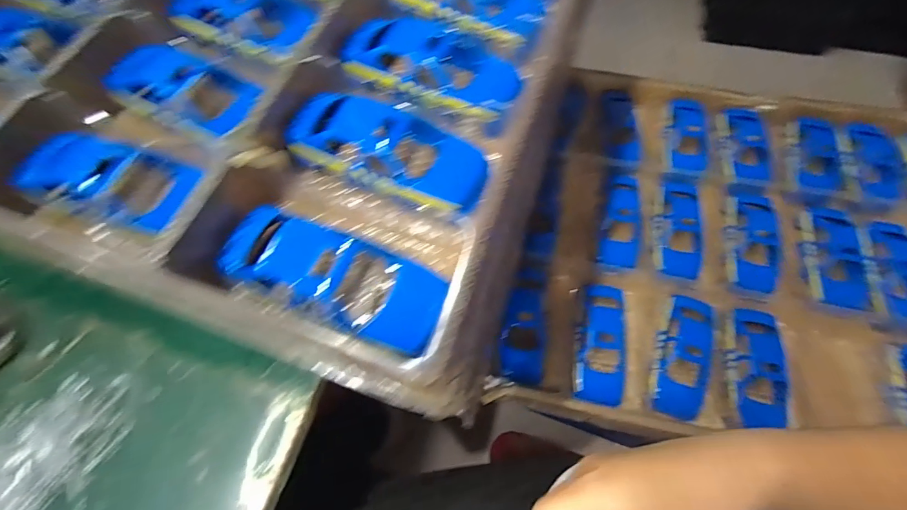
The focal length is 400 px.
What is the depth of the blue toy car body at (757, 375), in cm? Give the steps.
Opposite edges: (748, 309), (764, 427)
True size ≈ 12.4 cm
Size in pixels = √((764 - 748)² + (427 - 309)²) = 119 px
Depth = focal length × true size / size in pixels = 400 × 12.4 / 119 = 41.7 cm
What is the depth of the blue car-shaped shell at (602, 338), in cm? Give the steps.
Opposite edges: (606, 285), (598, 404)
True size ≈ 12.8 cm
Size in pixels = √((606 - 598)² + (404 - 285)²) = 119 px
Depth = focal length × true size / size in pixels = 400 × 12.8 / 119 = 43.0 cm
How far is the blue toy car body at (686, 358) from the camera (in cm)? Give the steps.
Opposite edges: (690, 297), (676, 419)
True size ≈ 13.0 cm
Size in pixels = √((690 - 676)² + (419 - 297)²) = 123 px
Depth = focal length × true size / size in pixels = 400 × 13.0 / 123 = 42.3 cm
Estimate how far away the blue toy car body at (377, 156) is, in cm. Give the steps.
Opposite edges: (297, 113), (485, 185)
True size ≈ 12.4 cm
Size in pixels = √((485 - 297)² + (185 - 113)²) = 201 px
Depth = focal length × true size / size in pixels = 400 × 12.4 / 201 = 24.7 cm
